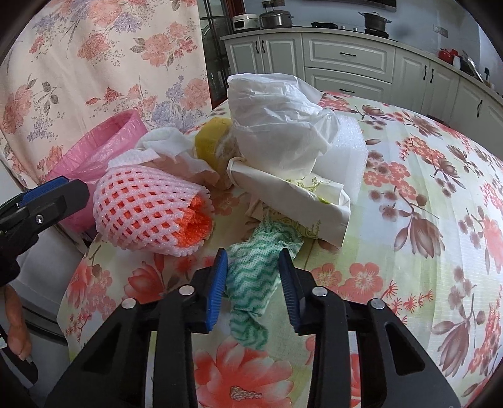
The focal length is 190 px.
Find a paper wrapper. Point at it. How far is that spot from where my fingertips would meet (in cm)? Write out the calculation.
Where the fingertips would meet: at (254, 260), depth ≈ 12.9 cm
Paper wrapper: at (315, 201), depth ≈ 12.0 cm
Ahead = object depth - fingertip depth = 12.0 - 12.9 = -0.9 cm
Right of the fingertips ≈ 3.9 cm
Down from the fingertips ≈ -4.0 cm
Total distance = √(ahead² + right² + down²) = √((-0.9)² + 3.9² + (-4.0)²) = 5.7 cm
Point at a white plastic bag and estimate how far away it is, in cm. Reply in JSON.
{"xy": [282, 131], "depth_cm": 10.5}
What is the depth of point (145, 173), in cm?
13.1
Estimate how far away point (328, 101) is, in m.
0.321
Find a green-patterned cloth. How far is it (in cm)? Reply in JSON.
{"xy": [254, 274], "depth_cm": 11.4}
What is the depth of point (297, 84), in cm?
10.8
